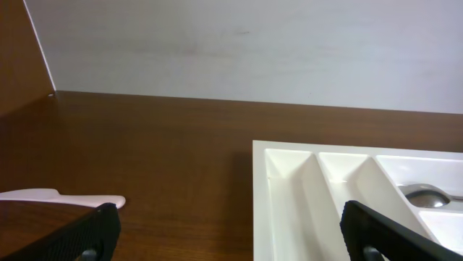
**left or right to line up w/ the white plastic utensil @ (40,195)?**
The answer is left.

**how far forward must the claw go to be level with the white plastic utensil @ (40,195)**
That'd be 177mm.

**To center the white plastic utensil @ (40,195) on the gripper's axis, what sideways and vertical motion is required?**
It's 264mm to the left and 148mm down in the gripper's frame.

